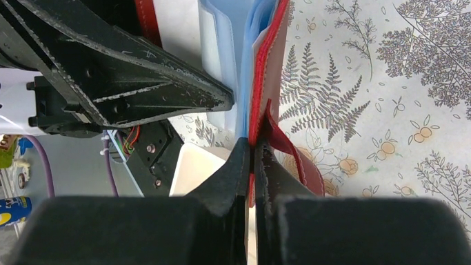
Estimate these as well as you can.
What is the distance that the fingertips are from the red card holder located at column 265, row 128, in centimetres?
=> Distance from the claw tips to the red card holder located at column 265, row 128 is estimated at 1.4 cm.
